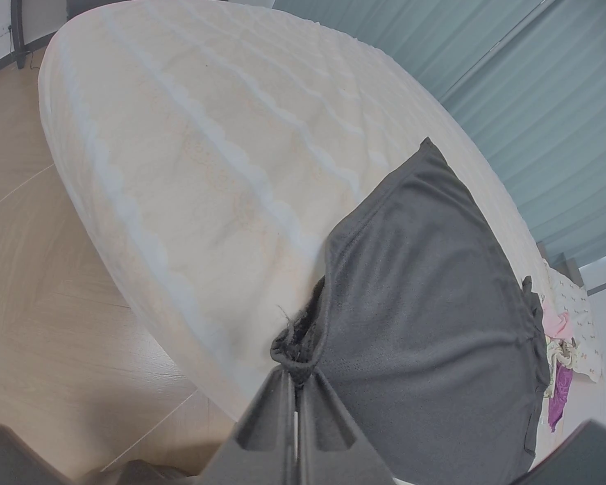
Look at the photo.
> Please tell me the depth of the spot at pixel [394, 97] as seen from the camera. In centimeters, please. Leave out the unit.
41.1
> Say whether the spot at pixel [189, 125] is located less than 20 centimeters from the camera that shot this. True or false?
true
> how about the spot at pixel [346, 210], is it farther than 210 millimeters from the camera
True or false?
false
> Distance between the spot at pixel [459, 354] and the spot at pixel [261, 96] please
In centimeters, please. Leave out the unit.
30.3
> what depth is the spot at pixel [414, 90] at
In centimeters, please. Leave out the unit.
65.1
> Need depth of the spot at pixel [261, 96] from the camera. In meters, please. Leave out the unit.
0.181
